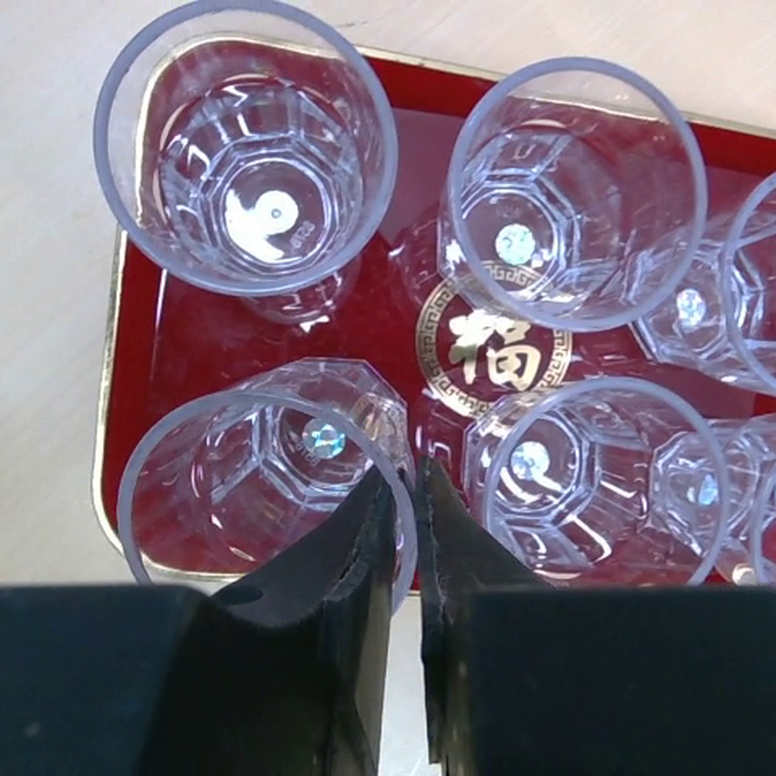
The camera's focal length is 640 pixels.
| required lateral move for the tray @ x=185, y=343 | left |
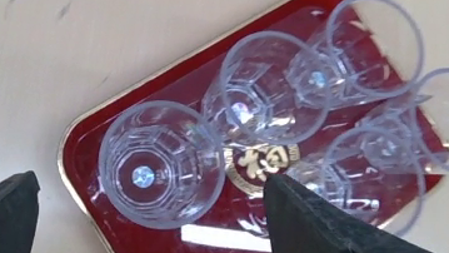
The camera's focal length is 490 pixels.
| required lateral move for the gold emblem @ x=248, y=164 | right |
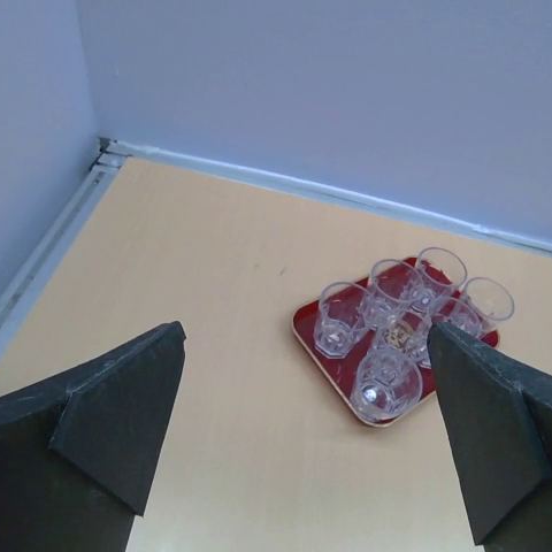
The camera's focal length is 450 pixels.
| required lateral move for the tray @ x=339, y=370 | right |
